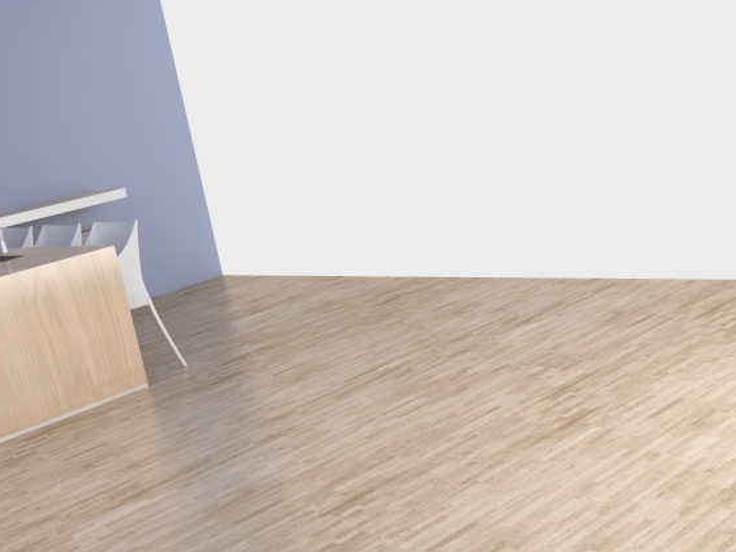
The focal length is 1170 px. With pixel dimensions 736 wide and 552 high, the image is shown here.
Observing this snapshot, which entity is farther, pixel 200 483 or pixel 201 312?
pixel 201 312

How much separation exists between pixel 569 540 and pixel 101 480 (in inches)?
81.8

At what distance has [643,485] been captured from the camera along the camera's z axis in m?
3.36

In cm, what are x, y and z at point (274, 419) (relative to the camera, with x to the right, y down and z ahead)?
(-38, 59, 481)

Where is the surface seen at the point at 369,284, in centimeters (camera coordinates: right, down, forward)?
(1, 5, 733)

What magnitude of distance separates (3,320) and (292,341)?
1.50 meters

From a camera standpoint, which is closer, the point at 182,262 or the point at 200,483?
the point at 200,483

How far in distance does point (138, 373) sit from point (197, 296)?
7.88 ft

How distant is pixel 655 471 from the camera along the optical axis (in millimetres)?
3444

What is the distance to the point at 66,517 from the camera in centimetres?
415

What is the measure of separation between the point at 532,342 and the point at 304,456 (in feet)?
4.52

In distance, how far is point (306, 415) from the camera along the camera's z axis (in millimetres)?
4769

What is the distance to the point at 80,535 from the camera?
12.9 ft

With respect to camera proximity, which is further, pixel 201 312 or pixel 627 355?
pixel 201 312

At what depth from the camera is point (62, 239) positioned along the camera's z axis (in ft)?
21.9

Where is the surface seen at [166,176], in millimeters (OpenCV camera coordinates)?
(-1457, -719, 8582)

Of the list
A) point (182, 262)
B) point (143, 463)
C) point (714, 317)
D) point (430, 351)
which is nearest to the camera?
point (143, 463)

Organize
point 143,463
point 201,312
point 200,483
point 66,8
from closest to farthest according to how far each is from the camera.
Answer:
point 200,483
point 143,463
point 201,312
point 66,8

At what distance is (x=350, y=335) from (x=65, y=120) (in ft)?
10.3

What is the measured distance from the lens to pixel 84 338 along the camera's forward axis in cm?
561

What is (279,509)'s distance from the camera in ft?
12.4

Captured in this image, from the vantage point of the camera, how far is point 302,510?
3.74m

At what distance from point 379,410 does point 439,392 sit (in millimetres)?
266
